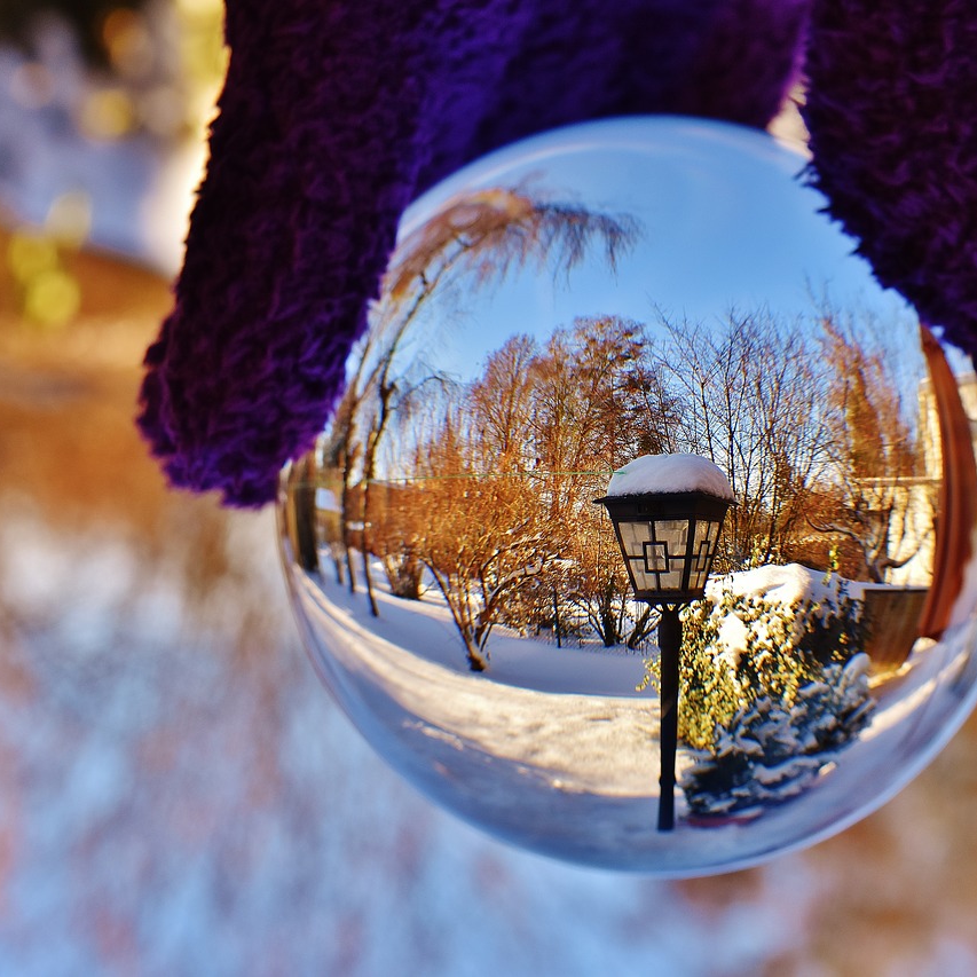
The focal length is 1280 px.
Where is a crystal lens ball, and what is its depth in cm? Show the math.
Position in the image: (651, 581)
Endpoints: (498, 152), (797, 845)
Size in the image = √((797 - 498)² + (845 - 152)²) = 755 px
Real size ≈ 8.0 cm
Depth = focal length × real size / size in the image = 1280 × 8.0 / 755 = 13.6 cm
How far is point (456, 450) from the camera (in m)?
0.131
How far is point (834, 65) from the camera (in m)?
0.142
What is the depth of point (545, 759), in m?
0.140
